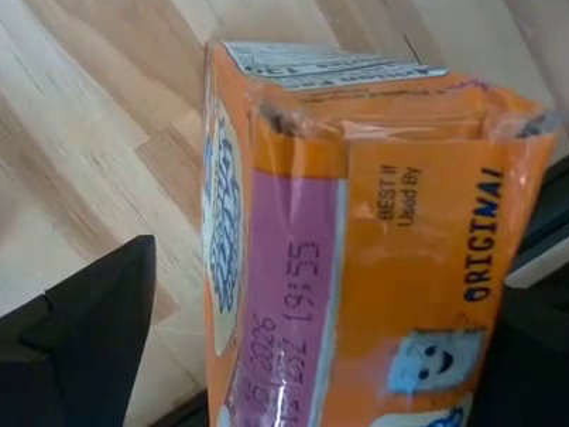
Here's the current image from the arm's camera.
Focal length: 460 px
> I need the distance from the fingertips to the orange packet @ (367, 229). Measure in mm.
55mm
